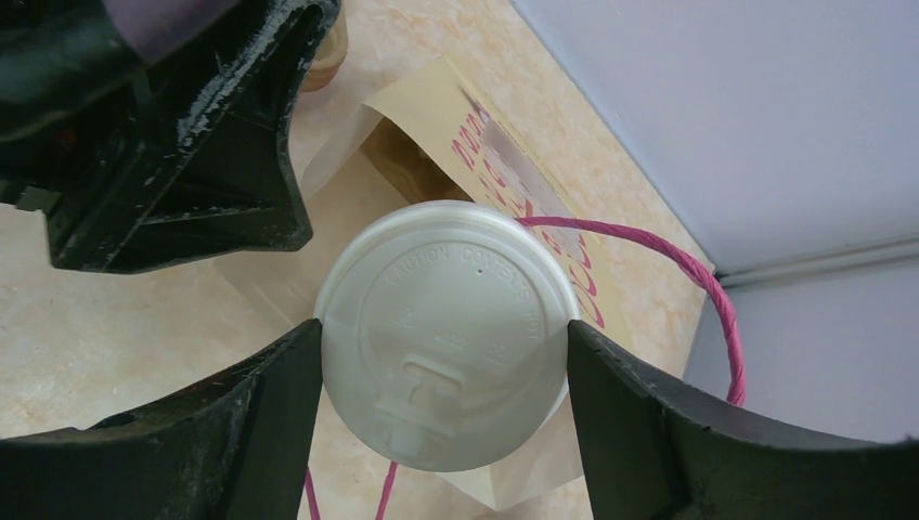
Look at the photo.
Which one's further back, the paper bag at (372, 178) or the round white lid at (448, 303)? It would be the paper bag.
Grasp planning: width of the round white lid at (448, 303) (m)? I'd say 0.082 metres.
